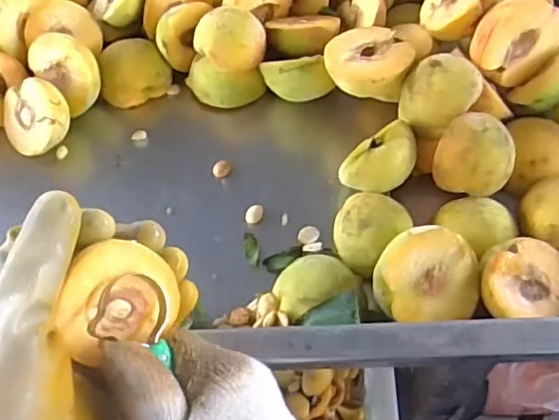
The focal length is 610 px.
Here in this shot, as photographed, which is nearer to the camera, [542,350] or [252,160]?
[542,350]

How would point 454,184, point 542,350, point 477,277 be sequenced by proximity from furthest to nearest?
point 454,184 → point 477,277 → point 542,350

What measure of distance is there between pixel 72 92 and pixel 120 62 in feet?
0.15

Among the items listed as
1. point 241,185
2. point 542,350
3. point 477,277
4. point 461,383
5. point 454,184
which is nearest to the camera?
point 542,350

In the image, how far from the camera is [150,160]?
49.8 centimetres

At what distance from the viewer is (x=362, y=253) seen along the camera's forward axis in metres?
0.41

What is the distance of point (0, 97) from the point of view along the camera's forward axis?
0.50 m

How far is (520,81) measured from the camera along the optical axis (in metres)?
0.47

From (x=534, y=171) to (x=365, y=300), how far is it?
0.510ft

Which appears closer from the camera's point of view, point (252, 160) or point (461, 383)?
point (252, 160)

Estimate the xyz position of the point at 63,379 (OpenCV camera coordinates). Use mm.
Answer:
(-92, 72, 262)

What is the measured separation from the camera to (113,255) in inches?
11.47

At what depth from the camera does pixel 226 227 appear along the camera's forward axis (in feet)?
1.49

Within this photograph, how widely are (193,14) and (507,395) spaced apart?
0.46m

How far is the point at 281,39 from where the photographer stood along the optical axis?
50.1 centimetres

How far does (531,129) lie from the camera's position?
445 millimetres

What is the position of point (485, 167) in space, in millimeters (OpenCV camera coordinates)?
(137, -28, 406)

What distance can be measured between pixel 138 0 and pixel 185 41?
0.06 meters

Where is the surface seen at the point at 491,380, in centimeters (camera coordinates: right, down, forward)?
(21.1, 16.9, 61.0)

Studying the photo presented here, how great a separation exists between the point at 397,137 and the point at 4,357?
280mm

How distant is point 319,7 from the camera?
0.54 m

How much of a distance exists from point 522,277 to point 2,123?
41.1cm

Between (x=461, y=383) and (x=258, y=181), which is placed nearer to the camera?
(x=258, y=181)
